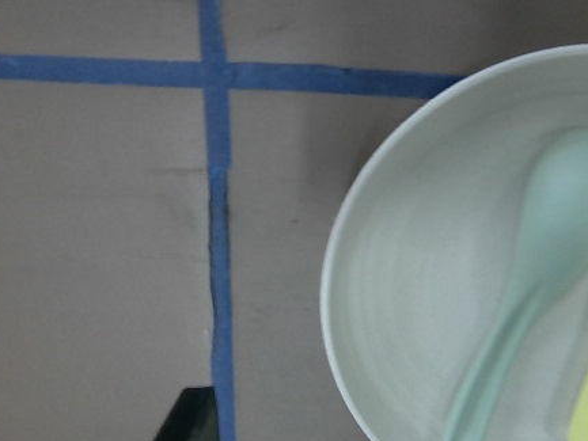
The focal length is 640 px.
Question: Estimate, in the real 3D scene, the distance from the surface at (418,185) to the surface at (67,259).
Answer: 15 cm

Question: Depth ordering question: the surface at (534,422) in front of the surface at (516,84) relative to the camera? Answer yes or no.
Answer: no

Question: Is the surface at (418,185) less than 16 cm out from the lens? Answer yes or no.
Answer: no

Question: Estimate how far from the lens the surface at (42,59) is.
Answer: 26 cm

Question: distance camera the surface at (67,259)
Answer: 28 cm

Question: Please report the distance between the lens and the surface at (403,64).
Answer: 24 cm

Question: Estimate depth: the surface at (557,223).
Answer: 25 cm

